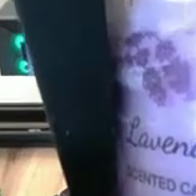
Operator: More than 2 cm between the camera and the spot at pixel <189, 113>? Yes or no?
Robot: Yes.
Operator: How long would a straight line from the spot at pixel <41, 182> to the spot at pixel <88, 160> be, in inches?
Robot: 18.0
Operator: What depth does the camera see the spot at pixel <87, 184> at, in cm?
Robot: 6.3
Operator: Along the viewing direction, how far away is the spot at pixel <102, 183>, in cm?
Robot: 6.3
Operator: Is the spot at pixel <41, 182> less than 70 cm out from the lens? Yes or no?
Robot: Yes.
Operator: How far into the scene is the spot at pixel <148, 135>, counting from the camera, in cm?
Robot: 5.4
